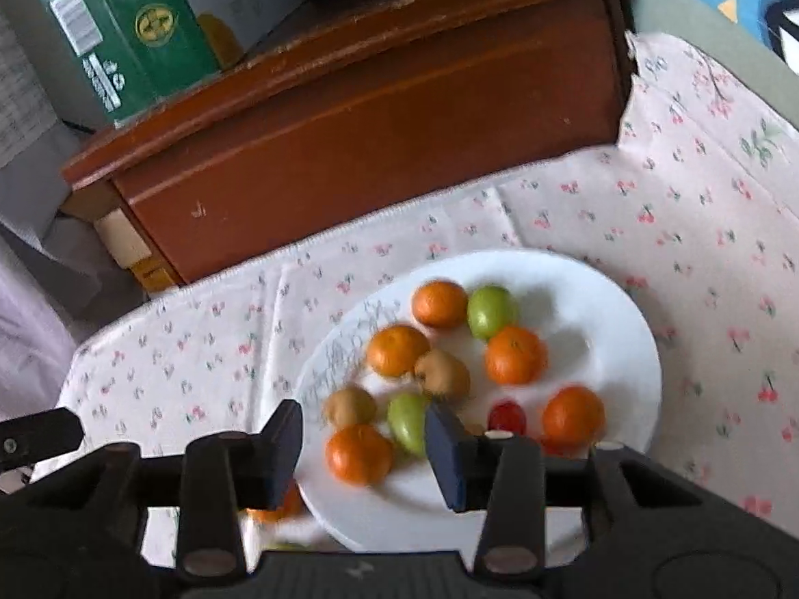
> Swinging the camera to the right, is the white plate at (599, 340) lost from view earlier or later than the middle of the current shot?
later
> If the white plate at (599, 340) were slid straight up to the top edge of the photo, would it still be in the right half?
yes
